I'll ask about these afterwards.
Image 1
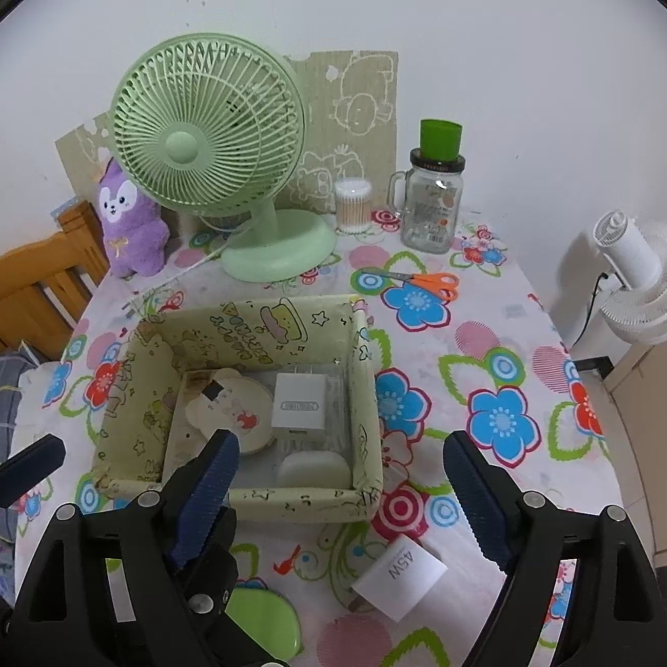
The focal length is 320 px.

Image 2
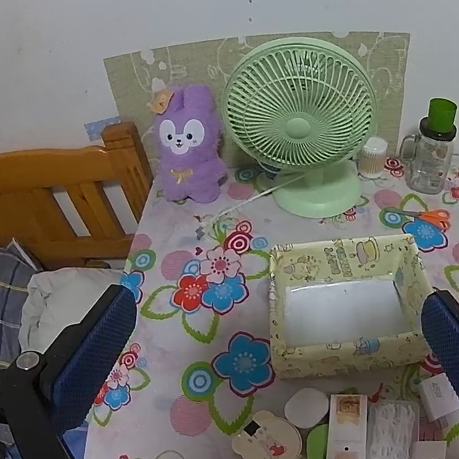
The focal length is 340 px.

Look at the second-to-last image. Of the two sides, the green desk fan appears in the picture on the left.
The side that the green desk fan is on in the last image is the right.
